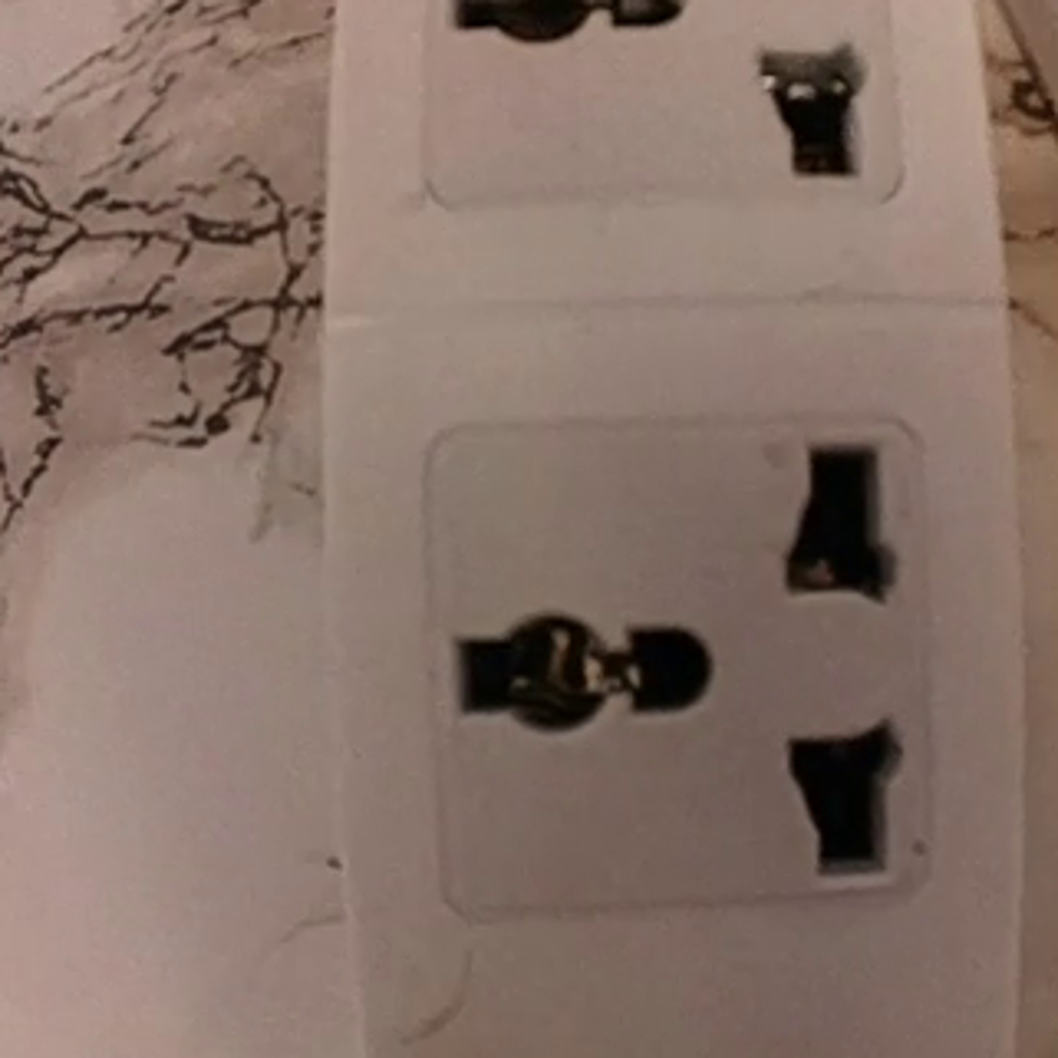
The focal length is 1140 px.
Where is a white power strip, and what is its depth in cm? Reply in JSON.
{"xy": [670, 397], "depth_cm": 7.2}
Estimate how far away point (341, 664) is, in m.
0.072
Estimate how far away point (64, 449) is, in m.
0.113
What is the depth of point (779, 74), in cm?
7.2
